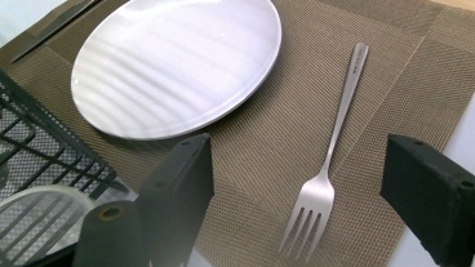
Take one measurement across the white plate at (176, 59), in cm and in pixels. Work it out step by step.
Physical span ≈ 19.7 cm
Opposite edges: (77, 108), (275, 9)
Apparent span = √((275 − 77)² + (108 − 9)²) = 221 px
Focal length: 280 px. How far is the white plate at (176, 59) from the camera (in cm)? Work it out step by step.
Depth = focal length × physical span / apparent span = 280 × 19.7 / 221 = 25.0 cm
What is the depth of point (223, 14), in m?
0.287
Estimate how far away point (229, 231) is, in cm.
19.0
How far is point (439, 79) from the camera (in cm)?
22.4
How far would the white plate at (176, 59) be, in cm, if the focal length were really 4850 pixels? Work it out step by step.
Depth = focal length × physical span / apparent span = 4850 × 19.7 / 221 = 432.3 cm
